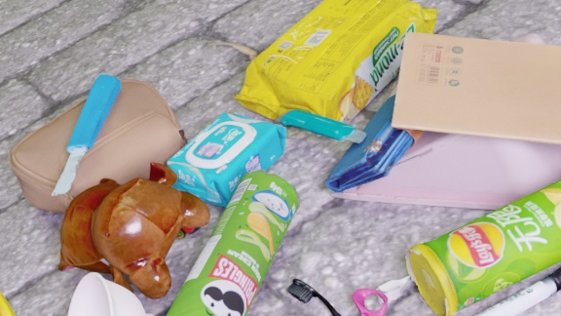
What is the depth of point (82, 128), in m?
1.00
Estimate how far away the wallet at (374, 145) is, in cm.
92.9
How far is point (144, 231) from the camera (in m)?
0.85
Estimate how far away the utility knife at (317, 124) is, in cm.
98.3
